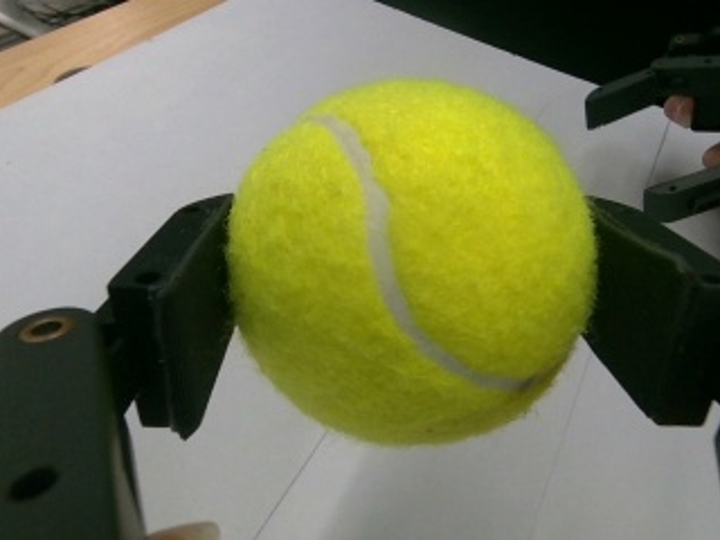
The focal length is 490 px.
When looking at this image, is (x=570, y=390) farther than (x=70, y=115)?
No

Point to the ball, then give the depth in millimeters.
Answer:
(406, 259), 59 millimeters

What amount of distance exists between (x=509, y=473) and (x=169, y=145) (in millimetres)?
275

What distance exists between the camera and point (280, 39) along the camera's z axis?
420 millimetres

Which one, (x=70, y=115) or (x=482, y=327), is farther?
(x=70, y=115)

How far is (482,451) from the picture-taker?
21.3 cm

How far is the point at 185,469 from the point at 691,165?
1.309ft

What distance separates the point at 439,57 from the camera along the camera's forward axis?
0.432 metres

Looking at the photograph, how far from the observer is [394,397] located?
64 millimetres

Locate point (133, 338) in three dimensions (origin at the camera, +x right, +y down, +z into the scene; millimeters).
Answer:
(-34, 10, 74)

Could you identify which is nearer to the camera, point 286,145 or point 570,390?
point 286,145

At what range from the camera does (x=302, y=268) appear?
63mm

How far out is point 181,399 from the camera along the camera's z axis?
0.254 ft

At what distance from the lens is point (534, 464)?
212 millimetres

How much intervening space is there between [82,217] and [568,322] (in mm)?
277

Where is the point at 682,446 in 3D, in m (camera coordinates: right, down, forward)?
(0.152, 0.083, 0.225)

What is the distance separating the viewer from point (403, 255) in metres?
0.059

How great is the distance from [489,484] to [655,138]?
32.4 cm
